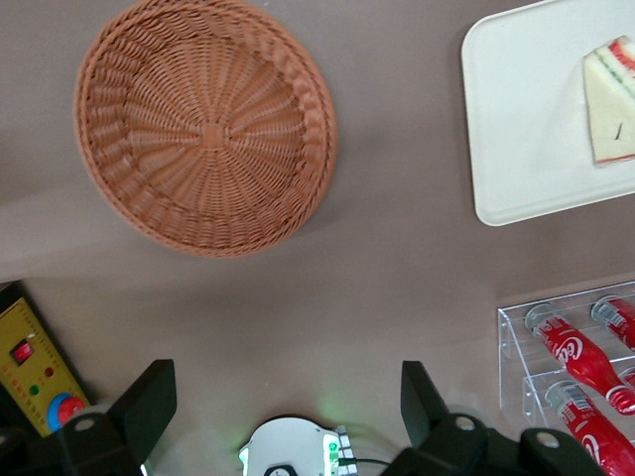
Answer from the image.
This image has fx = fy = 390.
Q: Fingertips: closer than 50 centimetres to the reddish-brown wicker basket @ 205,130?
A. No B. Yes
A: B. Yes
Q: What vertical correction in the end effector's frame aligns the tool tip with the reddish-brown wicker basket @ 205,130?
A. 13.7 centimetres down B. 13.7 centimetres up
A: B. 13.7 centimetres up
